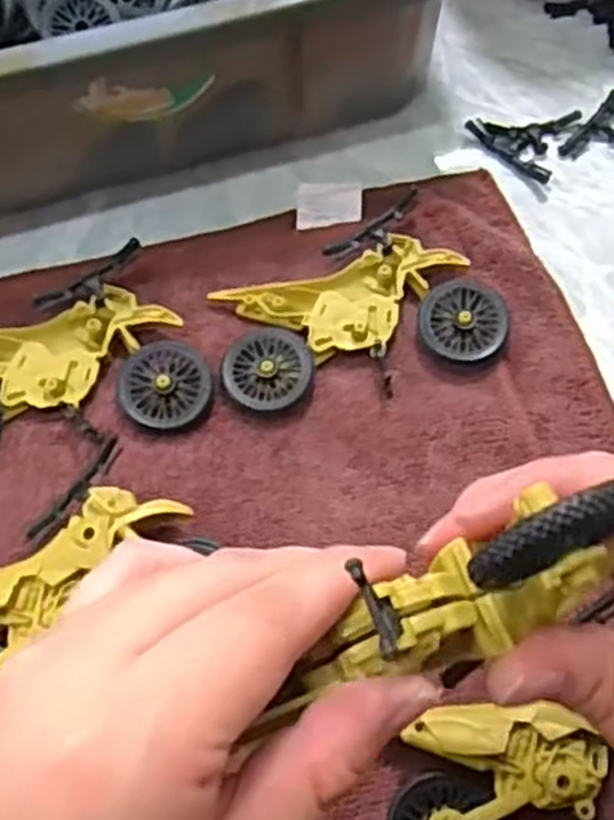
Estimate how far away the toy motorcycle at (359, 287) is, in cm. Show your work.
Endpoints: (218, 290), (390, 395)
True span ≈ 8.5 cm
Apparent span = √((390 - 218)² + (395 - 290)²) = 202 px
Focal length ≈ 910 px
Distance from the camera = focal length × true span / apparent span = 910 × 8.5 / 202 = 38.3 cm
